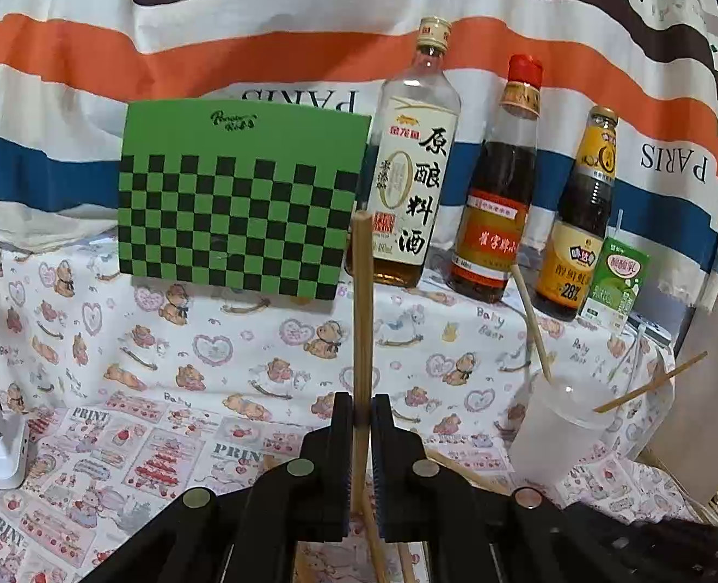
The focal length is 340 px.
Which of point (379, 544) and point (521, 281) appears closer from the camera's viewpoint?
point (379, 544)

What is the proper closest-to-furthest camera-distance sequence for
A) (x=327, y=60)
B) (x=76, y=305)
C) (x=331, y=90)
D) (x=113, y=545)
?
(x=113, y=545)
(x=76, y=305)
(x=327, y=60)
(x=331, y=90)

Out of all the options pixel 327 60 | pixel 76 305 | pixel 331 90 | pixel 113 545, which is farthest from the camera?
pixel 331 90

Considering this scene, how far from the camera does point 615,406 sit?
0.24 metres

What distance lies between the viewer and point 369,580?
0.16 m

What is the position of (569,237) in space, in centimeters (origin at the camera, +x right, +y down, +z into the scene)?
(21.6, -5.9, 29.4)

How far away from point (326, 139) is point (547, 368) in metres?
0.28

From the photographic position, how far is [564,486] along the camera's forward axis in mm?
263

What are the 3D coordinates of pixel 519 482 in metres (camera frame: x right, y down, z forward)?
(0.163, 0.189, 0.269)

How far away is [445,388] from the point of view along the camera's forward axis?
12.07 inches

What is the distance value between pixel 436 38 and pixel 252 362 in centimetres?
32.8

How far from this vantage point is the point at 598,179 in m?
0.27

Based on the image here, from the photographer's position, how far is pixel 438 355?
0.29m

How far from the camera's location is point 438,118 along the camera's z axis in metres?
0.24

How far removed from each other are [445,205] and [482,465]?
264 millimetres

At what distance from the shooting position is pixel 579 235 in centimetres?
28.6

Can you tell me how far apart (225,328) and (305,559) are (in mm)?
190

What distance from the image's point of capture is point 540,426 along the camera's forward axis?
26.6 centimetres

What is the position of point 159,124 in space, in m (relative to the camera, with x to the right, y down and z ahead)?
(-0.133, -0.116, 0.177)

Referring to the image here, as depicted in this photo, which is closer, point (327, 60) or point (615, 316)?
point (327, 60)

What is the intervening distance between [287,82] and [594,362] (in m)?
0.46

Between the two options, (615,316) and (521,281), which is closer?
(521,281)

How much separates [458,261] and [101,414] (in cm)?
38.8
